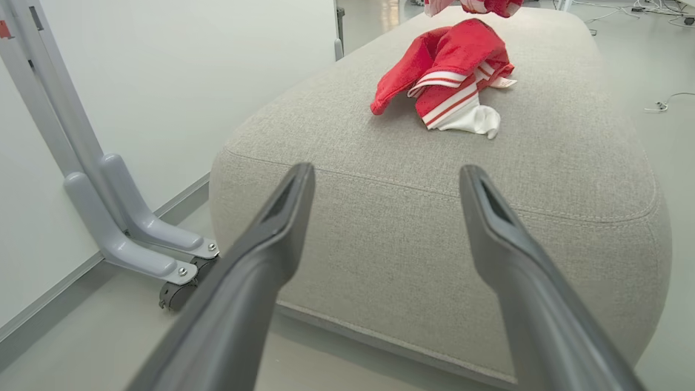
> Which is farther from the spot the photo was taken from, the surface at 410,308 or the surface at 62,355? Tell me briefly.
Farther: the surface at 62,355
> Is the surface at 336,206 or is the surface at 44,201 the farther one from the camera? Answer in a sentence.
The surface at 44,201 is further away.
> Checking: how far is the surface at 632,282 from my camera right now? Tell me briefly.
Maybe 0.312 meters.
